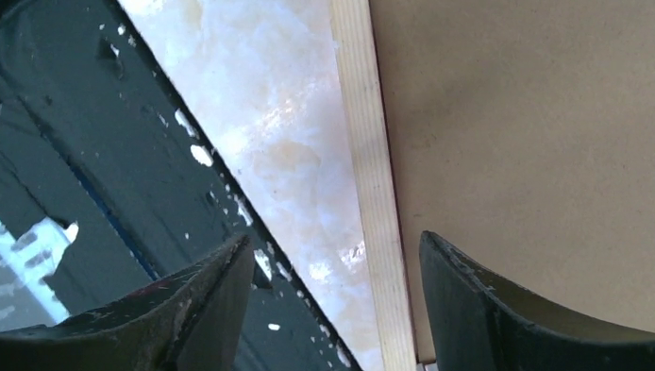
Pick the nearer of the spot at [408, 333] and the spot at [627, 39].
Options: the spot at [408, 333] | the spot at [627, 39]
the spot at [627, 39]
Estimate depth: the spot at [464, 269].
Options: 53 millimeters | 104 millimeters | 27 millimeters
104 millimeters
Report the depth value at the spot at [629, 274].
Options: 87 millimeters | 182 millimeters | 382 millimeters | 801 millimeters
182 millimeters
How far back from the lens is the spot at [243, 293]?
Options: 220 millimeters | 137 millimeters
137 millimeters
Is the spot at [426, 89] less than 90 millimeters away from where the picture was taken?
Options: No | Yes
No
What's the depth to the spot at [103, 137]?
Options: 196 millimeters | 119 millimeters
196 millimeters
